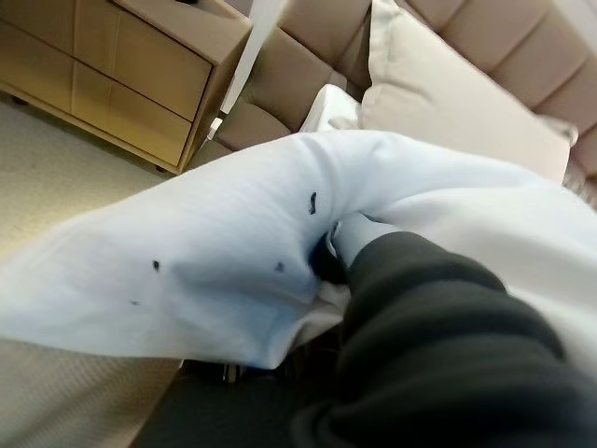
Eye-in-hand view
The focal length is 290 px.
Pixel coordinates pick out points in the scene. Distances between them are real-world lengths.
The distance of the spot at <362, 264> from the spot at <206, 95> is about 60.4 centimetres.
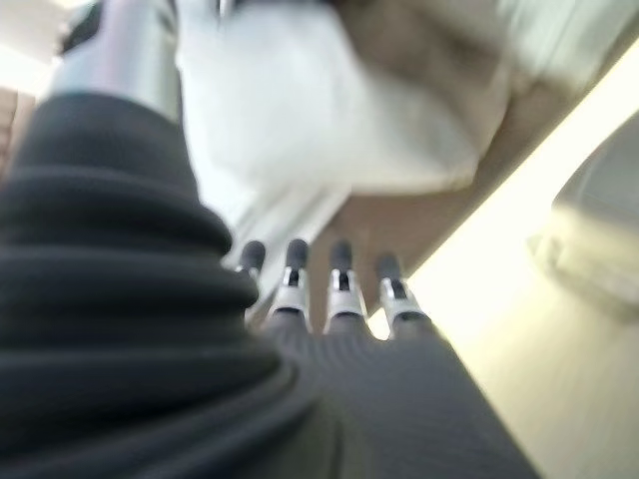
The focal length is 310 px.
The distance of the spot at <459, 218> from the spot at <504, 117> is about 14.1 centimetres.
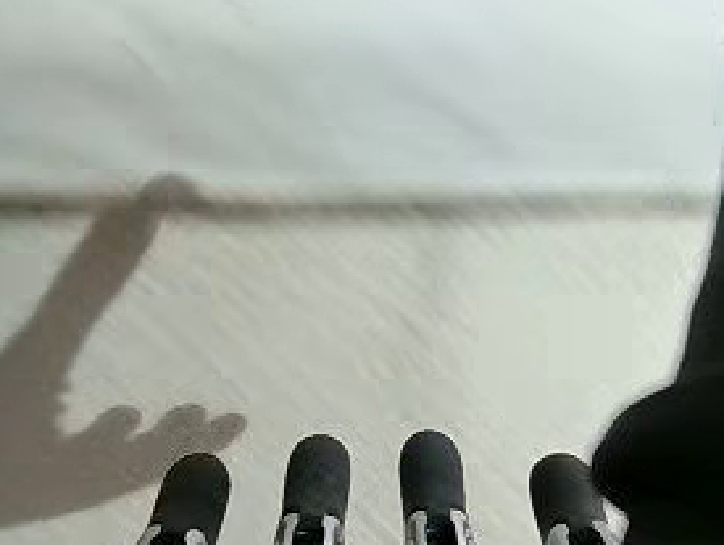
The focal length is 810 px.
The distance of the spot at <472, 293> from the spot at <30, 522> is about 15.5 centimetres.
